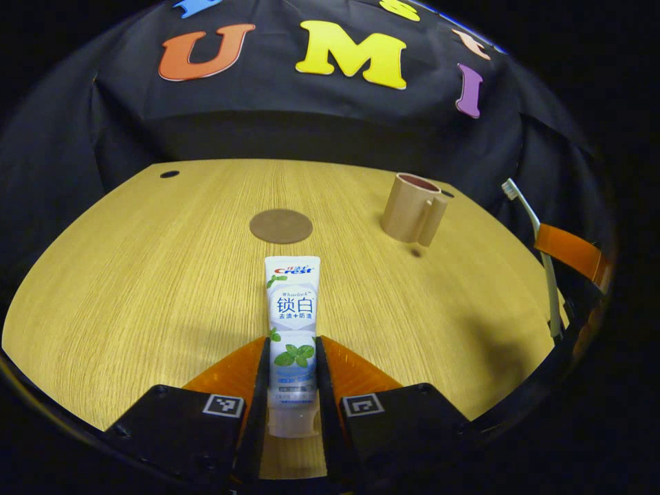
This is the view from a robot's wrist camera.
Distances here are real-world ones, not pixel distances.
| line length pixel [349, 281] to pixel [335, 405] | 174 mm |
| Euclidean distance pixel [427, 287] to pixel [211, 216] | 333 mm |
| nearer of pixel [335, 405] and pixel [427, 287] | pixel [335, 405] |
| pixel [316, 207] depth (from camera) | 374 mm |
| pixel [304, 306] depth (from camera) | 142 mm |
| pixel [211, 216] vs pixel [349, 281] nearer camera | pixel [349, 281] |
| pixel [353, 219] depth | 359 mm |
